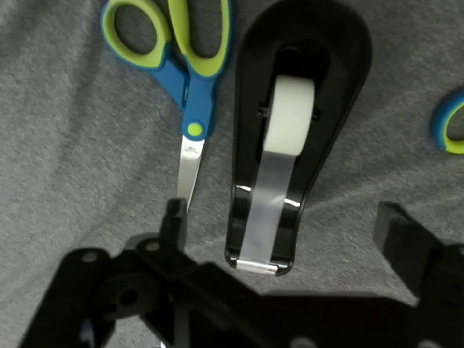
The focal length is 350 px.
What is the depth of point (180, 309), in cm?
9.6
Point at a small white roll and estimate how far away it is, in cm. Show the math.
Pixel: (294, 88)
Edges: (283, 153), (297, 77)
Apparent size = √((297 - 283)² + (153 - 77)²) = 77 px
Real size ≈ 4.0 cm
Depth = focal length × real size / apparent size = 350 × 4.0 / 77 = 18.2 cm
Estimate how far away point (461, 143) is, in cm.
23.7
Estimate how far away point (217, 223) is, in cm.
29.8
